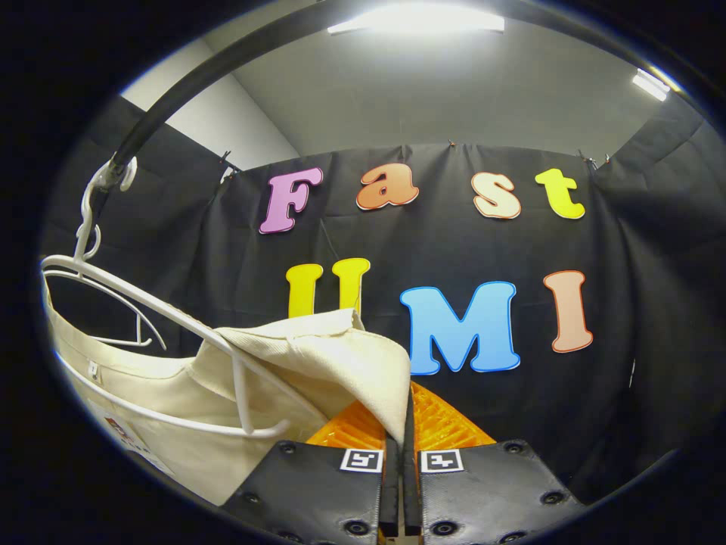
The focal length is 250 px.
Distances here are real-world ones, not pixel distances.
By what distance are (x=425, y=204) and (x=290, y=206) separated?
20.97 inches

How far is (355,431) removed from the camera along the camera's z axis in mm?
82

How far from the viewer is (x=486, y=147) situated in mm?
868

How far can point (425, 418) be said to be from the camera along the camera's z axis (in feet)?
0.290

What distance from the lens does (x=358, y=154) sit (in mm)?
963

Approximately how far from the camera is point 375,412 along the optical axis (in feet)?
0.291

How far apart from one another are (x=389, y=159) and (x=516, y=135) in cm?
187.8

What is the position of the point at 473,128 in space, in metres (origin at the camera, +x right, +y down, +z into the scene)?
(1.010, -1.646, 1.814)

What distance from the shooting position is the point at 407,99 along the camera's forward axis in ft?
5.522

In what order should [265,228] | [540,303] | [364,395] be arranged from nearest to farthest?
[364,395]
[540,303]
[265,228]

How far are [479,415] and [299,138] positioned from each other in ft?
10.423

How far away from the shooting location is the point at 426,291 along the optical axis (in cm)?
67.8

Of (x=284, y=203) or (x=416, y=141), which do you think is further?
(x=416, y=141)

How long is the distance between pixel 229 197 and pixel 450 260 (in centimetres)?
107.8

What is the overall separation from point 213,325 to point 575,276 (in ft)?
4.426

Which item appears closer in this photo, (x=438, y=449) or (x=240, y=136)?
(x=438, y=449)

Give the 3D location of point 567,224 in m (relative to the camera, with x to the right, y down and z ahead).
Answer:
(0.748, -0.215, 0.646)

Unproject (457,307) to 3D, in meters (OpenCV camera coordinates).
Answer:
(0.267, 0.114, 0.641)

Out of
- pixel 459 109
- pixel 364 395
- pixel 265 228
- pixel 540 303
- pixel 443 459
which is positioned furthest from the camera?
pixel 459 109

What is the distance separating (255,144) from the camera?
76.88 inches

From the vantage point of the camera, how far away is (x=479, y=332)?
1.972 ft

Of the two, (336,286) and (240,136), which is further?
(240,136)

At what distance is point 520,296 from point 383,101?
228.5 centimetres
